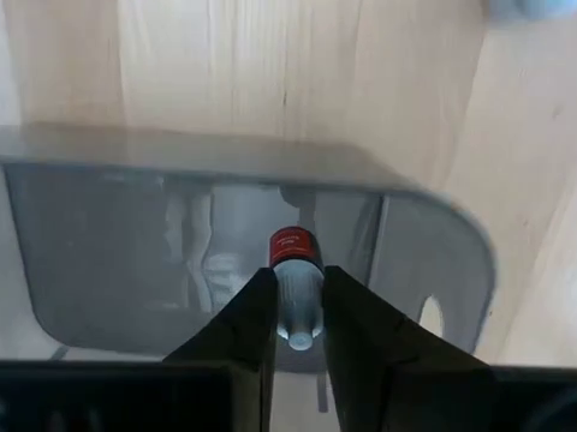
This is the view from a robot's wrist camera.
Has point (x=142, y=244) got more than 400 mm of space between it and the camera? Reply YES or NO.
NO.
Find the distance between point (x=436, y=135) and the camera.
Around 16.1 cm.
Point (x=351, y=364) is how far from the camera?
Around 7.5 cm.
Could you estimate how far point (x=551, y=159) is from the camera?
Around 16.3 cm.
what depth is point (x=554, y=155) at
Around 16.2 cm.
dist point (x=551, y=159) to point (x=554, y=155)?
Around 0.2 cm.
